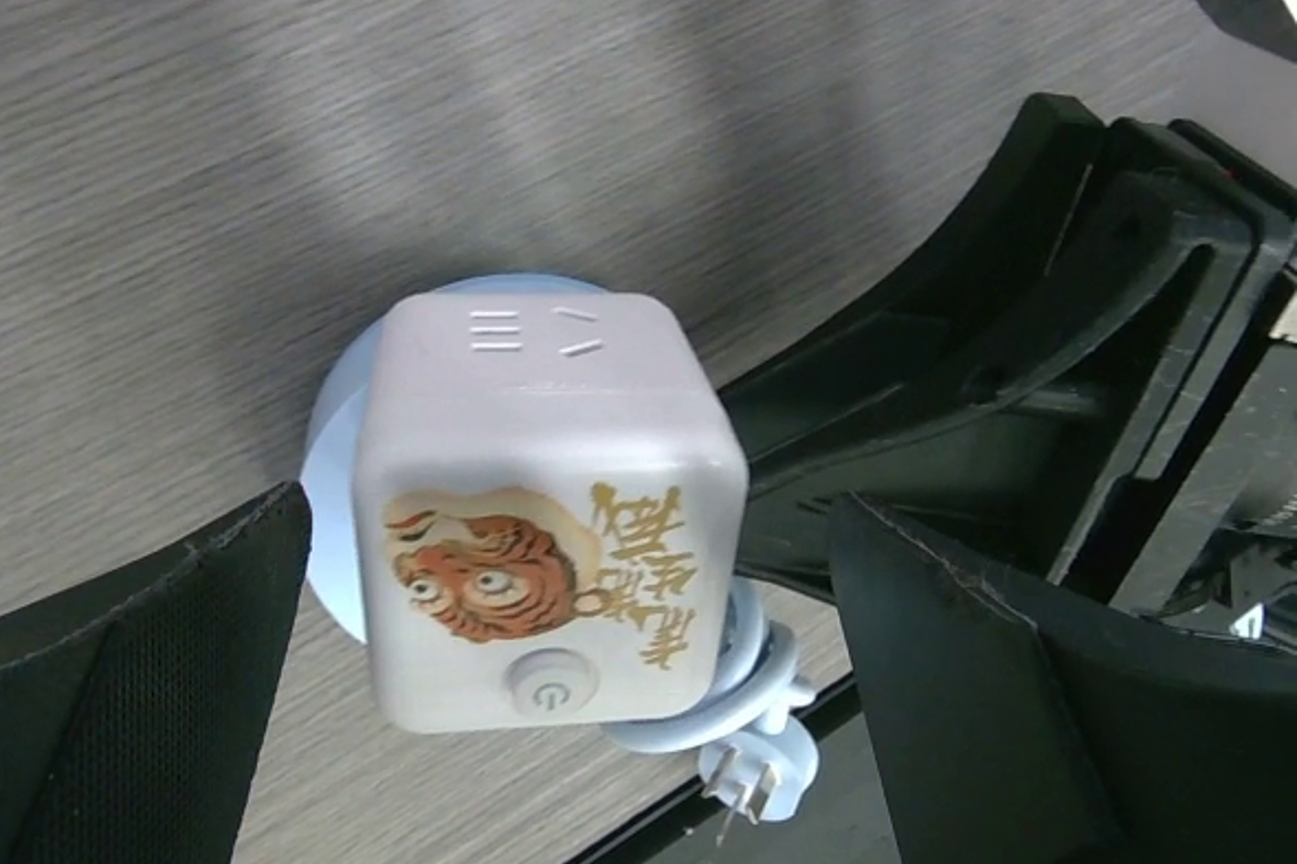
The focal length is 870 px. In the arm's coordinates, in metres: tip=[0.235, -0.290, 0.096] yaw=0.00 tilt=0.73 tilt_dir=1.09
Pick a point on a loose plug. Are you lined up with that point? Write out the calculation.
Loose plug: at (744, 785)
Where the gripper would land if lowered straight down: (576, 503)
Error right in the image ≈ 0.071 m
Error up in the image ≈ -0.114 m
Image right, in the arm's axes = (cos(yaw), sin(yaw)) = (cos(0.00), sin(0.00)) = (1.000, 0.000)
Image up, in the arm's axes = (-sin(yaw), cos(yaw)) = (0.000, 1.000)
Move = error right * image right + error up * image up = 0.071 * (1.000, 0.000) + (-0.114) * (0.000, 1.000) = (0.071, -0.114) m
New position = tip + move = (0.235, -0.290) + (0.071, -0.114) = (0.306, -0.404) m
Length of the move = sqrt(0.071^2 + (-0.114)^2) = 0.134 m
Lined up (within 0.02 m)? 0.134 >= 0.02, so no
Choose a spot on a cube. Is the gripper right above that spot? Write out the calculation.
Cube: at (550, 502)
Where the gripper would land if lowered straight down: (576, 503)
Error right in the image ≈ -0.016 m
Error up in the image ≈ 0.013 m
Image right, in the arm's axes = (cos(yaw), sin(yaw)) = (cos(0.00), sin(0.00)) = (1.000, 0.000)
Image up, in the arm's axes = (-sin(yaw), cos(yaw)) = (0.000, 1.000)
Move = error right * image right + error up * image up = -0.016 * (1.000, 0.000) + 0.013 * (0.000, 1.000) = (-0.016, 0.013) m
New position = tip + move = (0.235, -0.290) + (-0.016, 0.013) = (0.219, -0.277) m
Length of the move = sqrt((-0.016)^2 + 0.013^2) = 0.021 m
Lined up (within 0.02 m)? 0.021 >= 0.02, so no
